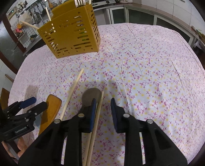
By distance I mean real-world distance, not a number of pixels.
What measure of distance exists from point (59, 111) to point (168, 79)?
0.238m

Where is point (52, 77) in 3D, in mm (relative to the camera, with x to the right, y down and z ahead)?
(-137, -12, 189)

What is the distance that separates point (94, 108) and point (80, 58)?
148 mm

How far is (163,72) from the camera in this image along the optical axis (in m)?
0.133

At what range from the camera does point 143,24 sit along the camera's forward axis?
0.817ft

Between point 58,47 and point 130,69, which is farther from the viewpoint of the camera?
point 58,47

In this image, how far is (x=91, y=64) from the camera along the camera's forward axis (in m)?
0.180

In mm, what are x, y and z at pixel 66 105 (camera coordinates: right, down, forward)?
(-72, 48, 143)

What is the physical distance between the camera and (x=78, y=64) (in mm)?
190

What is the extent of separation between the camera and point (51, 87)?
173 millimetres

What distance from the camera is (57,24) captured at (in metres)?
0.124

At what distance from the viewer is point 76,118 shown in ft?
0.234

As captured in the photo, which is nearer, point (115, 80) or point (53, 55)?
point (115, 80)

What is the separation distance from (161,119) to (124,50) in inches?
6.88

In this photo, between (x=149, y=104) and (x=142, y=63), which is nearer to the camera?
(x=149, y=104)

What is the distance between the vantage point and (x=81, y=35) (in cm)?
16.2

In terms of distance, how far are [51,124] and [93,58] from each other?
0.557ft
